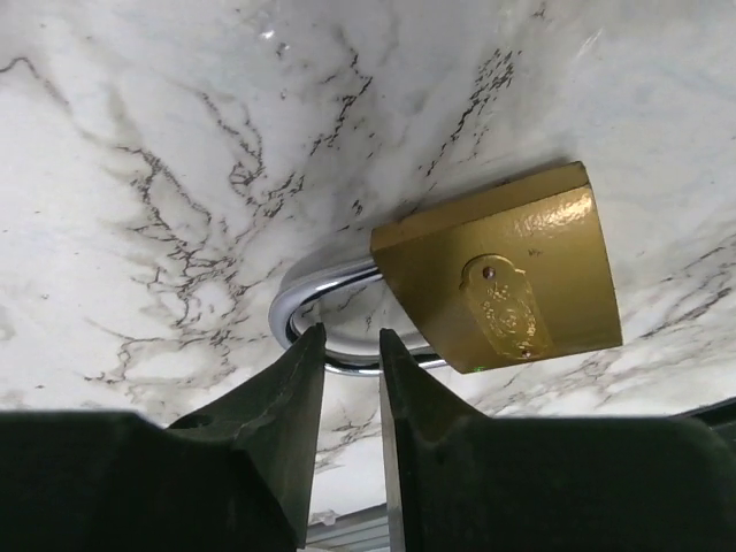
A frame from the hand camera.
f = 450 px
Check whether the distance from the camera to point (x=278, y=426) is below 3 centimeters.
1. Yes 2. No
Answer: 2
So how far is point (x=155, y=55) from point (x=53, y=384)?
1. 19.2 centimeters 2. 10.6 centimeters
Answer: 1
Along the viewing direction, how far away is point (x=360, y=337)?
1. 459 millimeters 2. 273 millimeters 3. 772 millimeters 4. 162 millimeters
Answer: 4
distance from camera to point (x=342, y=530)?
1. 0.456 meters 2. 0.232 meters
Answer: 1
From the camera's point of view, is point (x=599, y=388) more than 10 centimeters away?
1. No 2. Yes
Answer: 2
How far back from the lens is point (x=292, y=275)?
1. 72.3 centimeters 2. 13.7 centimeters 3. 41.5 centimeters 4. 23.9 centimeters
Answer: 2
